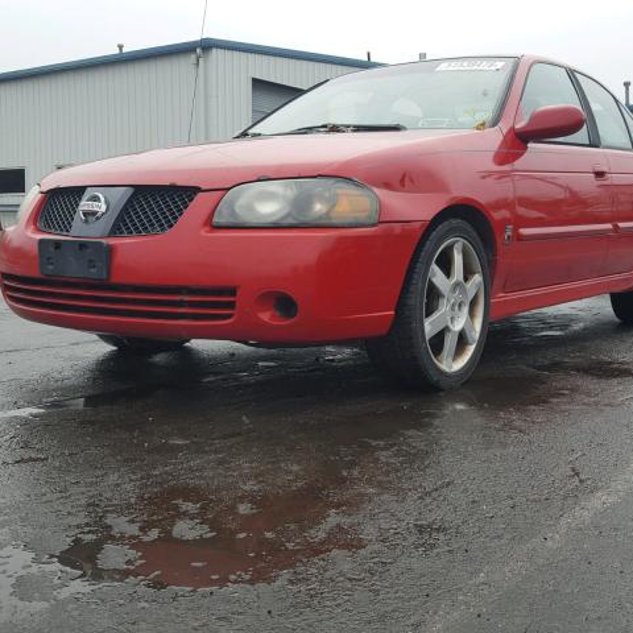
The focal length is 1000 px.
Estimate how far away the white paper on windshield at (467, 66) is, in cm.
521.5
